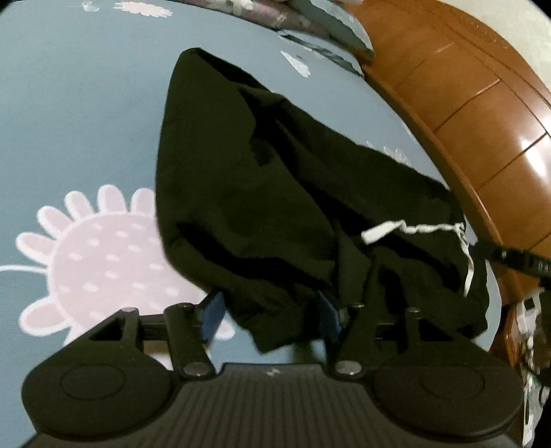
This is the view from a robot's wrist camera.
distance from camera to pixel (151, 56):
27.3 cm.
pixel (217, 272) distance from lens:
15.4 cm.
depth at pixel (119, 152):
18.0 cm.
